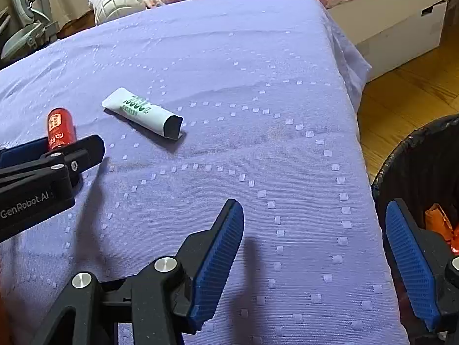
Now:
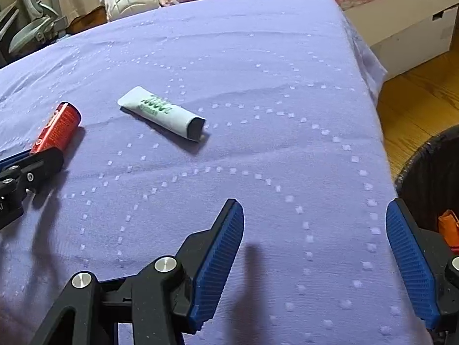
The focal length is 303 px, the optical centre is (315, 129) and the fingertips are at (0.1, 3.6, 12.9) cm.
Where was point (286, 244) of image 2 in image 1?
[258, 238]
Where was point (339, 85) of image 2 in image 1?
[314, 81]
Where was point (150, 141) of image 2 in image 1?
[131, 141]
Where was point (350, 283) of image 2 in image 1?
[320, 277]
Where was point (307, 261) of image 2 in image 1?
[278, 255]
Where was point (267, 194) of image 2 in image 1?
[240, 189]
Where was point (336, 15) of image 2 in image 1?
[316, 12]
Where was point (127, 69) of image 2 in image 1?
[112, 71]
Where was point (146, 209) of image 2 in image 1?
[127, 206]
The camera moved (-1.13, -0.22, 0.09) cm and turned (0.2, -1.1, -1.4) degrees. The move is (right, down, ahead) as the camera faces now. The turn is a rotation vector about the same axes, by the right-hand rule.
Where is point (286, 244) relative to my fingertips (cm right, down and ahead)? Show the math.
Same point in image 1: (258, 238)
Lens distortion: small
Without the rotation = (258, 238) rotated by (-0.2, 1.1, 1.4) degrees = (261, 237)
Disparity in x = 261 - 286 = -25 px
Pixels from centre = 261 - 315 = -54 px
Depth = (focal length × move right - pixels from centre × move ahead) / disparity = (303 × (-1.13) - (-54) × 0.09) / (-25) = (-342.39 - (-4.86)) / (-25) = -337.53 / (-25) = 13.5 cm
Right of the camera ≈ -1.4 cm
Down from the camera ≈ 5.4 cm
From the fingertips = (right, down, depth) - fingertips = (-1.4, 5.4, 13.5) - (0.1, 3.6, 12.9) = (-1.5, 1.8, 0.6) cm
Between the fingers? no
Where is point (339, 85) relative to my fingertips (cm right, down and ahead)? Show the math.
Same point in image 1: (314, 81)
Lens distortion: small
Without the rotation = (314, 81) rotated by (-0.2, 1.1, 1.4) degrees = (321, 82)
Disparity in x = 321 - 339 = -18 px
Pixels from centre = 321 - 315 = 6 px
Depth = (focal length × move right - pixels from centre × move ahead) / disparity = (303 × (-1.13) - 6 × 0.09) / (-18) = (-342.39 - 0.54) / (-18) = -342.93 / (-18) = 19.1 cm
Right of the camera = (x - centre x) × depth / focal length = (339 - 315) × 19.1 / 303 = 1.5 cm
Down from the camera = (y - centre y) × depth / focal length = (85 - 129) × 19.1 / 303 = -2.8 cm
From the fingertips = (right, down, depth) - fingertips = (1.5, -2.8, 19.1) - (0.1, 3.6, 12.9) = (1.4, -6.4, 6.2) cm
Between the fingers? no
